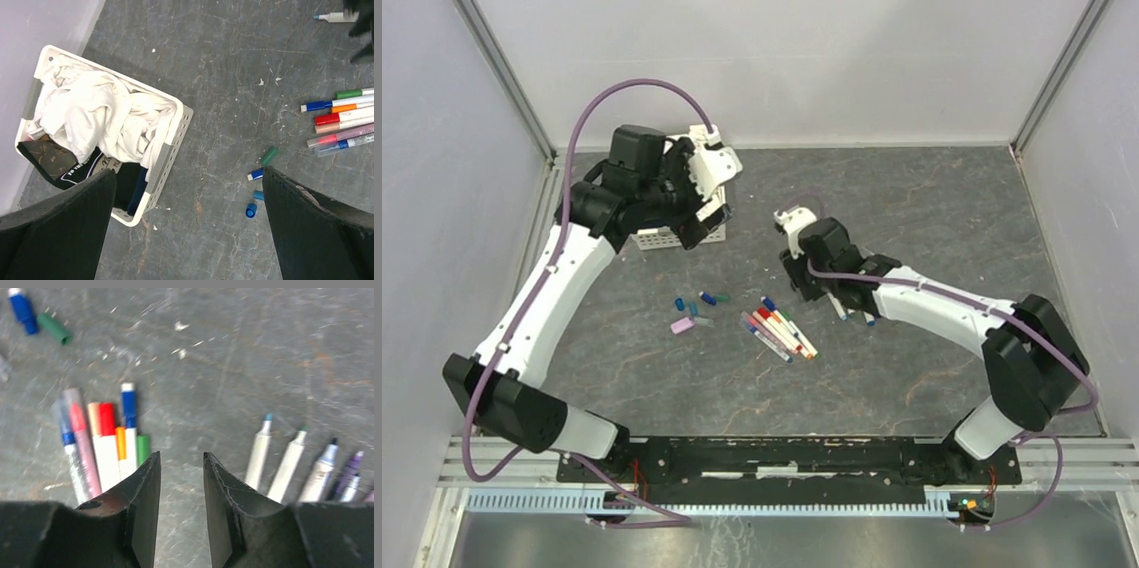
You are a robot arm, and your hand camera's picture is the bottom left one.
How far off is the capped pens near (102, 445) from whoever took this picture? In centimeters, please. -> Approximately 22.7 centimeters
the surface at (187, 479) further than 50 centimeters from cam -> Nope
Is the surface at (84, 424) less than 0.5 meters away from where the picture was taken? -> Yep
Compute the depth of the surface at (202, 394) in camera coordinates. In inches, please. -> Approximately 9.4 inches
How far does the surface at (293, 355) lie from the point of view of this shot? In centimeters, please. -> Approximately 23.6 centimeters
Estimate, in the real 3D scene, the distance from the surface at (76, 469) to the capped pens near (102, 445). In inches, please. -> Approximately 1.4 inches
